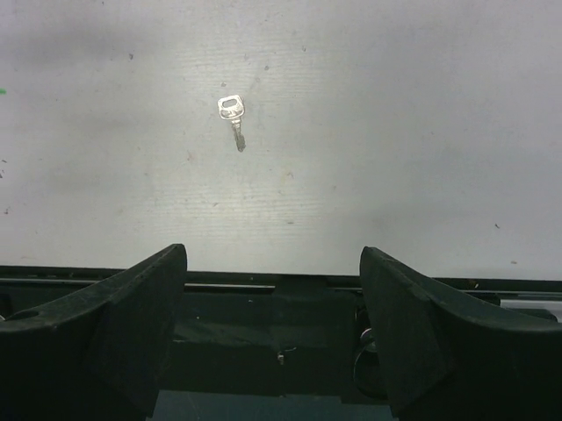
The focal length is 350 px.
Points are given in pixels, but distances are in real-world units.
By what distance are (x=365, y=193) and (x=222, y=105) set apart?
16.2 centimetres

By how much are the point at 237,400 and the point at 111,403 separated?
1.237 ft

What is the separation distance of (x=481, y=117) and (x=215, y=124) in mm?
247

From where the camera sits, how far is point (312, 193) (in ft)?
1.127

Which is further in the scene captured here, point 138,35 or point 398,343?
point 138,35

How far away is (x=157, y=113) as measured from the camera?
33.9 cm

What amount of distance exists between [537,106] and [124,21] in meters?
0.385

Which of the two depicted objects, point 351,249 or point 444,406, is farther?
point 351,249

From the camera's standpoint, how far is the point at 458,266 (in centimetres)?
34.7

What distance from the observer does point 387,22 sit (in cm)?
30.0

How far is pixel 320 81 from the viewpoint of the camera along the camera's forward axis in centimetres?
31.7

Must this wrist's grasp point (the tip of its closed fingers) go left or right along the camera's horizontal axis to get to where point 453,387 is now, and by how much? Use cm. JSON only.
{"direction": "right", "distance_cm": 4.0}

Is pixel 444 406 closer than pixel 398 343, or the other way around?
pixel 444 406

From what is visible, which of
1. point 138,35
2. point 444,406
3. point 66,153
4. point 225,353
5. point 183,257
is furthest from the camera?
point 225,353

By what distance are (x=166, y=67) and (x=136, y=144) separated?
0.082 metres

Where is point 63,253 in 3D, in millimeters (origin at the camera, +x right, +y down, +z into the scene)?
(-244, 50, 388)

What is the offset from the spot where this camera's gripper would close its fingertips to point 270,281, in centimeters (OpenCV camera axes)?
(-0.7, 6.0, 22.5)

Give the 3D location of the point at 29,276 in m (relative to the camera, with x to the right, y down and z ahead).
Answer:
(-0.295, 0.080, 0.403)

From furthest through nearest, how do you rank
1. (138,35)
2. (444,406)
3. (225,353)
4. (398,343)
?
(225,353) > (138,35) > (398,343) > (444,406)

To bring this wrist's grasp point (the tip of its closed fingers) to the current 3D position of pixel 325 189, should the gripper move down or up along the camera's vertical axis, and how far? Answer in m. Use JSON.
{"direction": "up", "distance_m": 0.039}

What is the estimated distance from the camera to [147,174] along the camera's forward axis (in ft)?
1.166

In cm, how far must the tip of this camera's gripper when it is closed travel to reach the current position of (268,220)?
20.6

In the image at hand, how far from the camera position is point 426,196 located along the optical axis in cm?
33.3

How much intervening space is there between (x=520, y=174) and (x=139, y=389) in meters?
0.356

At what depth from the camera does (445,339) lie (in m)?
0.075

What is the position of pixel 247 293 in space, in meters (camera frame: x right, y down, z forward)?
(-0.035, 0.093, 0.381)

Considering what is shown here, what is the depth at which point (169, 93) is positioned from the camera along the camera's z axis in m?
0.333
